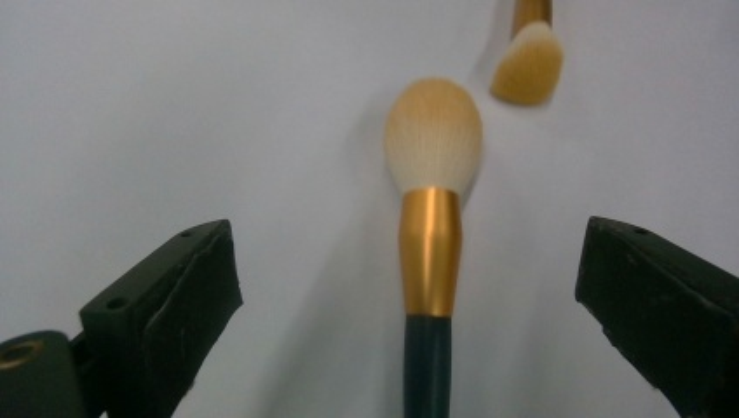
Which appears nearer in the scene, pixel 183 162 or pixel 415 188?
pixel 415 188

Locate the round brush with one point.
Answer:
[431,216]

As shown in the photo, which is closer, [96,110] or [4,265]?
[4,265]

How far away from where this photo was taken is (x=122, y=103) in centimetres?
17.9

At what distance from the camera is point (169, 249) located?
0.253 ft

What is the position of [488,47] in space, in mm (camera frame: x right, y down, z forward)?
(63, -86, 199)

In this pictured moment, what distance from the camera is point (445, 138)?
14.0 cm

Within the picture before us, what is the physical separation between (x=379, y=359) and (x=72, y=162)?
0.524 feet

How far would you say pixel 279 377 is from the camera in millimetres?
143

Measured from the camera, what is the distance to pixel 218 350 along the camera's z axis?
0.14 metres

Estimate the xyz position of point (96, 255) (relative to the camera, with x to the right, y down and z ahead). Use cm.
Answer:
(-11.3, 1.9, 15.5)

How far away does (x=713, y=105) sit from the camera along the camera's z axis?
0.19m

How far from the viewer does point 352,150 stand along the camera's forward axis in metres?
0.18

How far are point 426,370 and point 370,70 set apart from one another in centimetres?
14.1

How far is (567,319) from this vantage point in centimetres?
15.3

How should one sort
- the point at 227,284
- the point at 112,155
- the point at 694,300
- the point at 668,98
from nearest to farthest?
the point at 694,300
the point at 227,284
the point at 112,155
the point at 668,98

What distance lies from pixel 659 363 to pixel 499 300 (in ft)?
0.28

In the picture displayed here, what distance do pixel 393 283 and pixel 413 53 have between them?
119 mm
